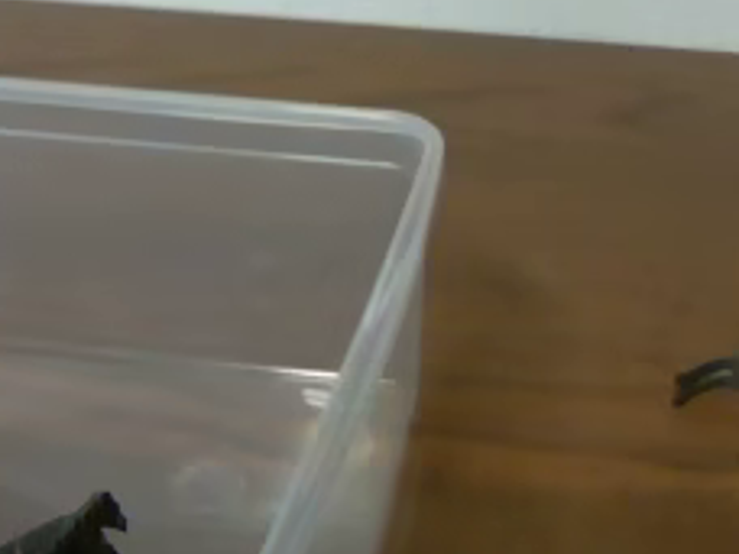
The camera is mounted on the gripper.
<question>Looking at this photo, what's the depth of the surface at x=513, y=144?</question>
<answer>50.1 cm</answer>
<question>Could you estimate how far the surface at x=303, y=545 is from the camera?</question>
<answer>19.8 cm</answer>
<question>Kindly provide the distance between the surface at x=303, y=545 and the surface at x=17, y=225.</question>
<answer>21.0 cm</answer>
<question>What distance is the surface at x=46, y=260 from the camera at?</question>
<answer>37.7 cm</answer>
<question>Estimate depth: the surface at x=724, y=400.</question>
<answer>34.9 cm</answer>
